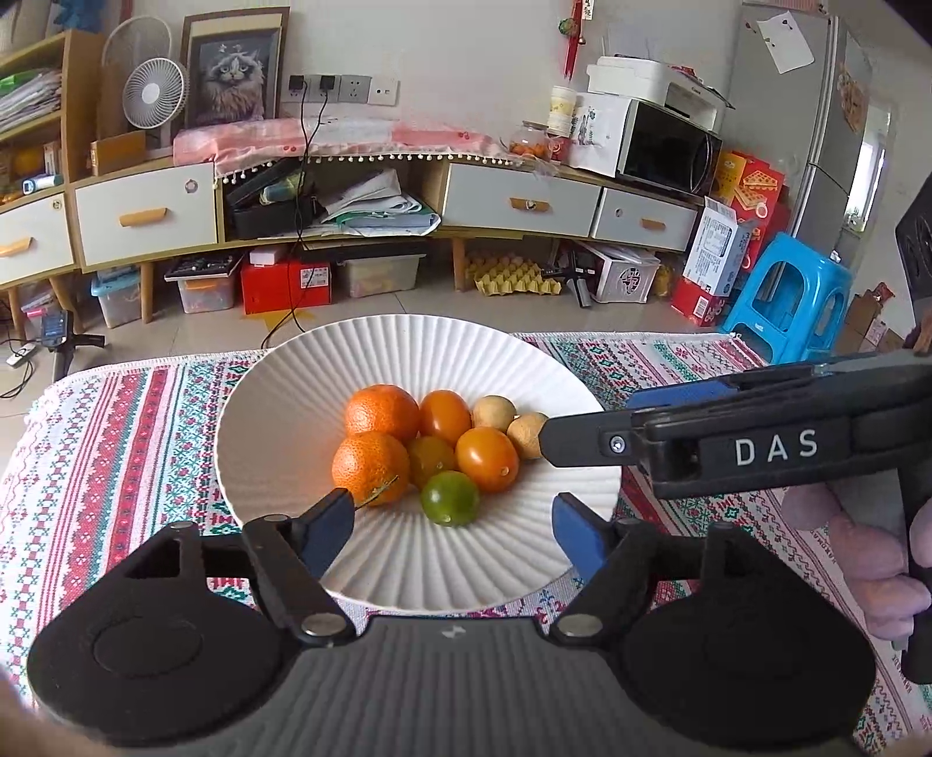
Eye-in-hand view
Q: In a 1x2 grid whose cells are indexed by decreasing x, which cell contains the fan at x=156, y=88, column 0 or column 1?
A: column 1
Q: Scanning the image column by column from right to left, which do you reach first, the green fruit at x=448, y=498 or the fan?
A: the green fruit
